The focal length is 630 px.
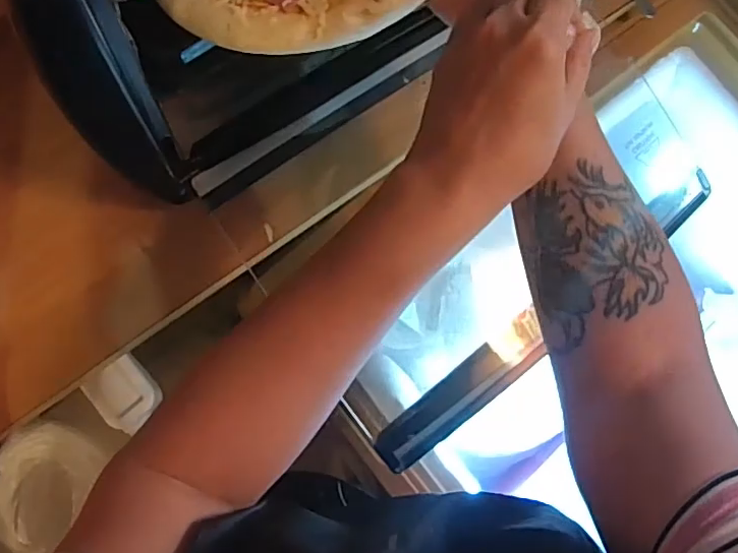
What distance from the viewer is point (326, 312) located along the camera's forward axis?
0.278m

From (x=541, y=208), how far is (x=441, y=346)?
319mm

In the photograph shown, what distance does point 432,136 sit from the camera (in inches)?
10.83

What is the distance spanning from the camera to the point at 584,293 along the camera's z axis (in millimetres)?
299

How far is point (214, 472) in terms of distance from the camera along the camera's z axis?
289 mm

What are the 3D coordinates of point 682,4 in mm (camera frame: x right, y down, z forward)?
(369, -307, 615)

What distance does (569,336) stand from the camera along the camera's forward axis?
0.307 metres

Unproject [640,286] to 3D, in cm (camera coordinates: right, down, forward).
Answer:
(13.3, 0.7, 28.8)

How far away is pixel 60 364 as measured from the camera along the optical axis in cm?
43.2

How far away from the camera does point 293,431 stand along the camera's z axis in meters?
0.298

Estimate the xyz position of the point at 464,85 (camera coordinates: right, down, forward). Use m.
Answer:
(0.042, -0.083, 0.265)

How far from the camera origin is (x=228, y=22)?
0.328 m

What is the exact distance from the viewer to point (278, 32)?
328 millimetres
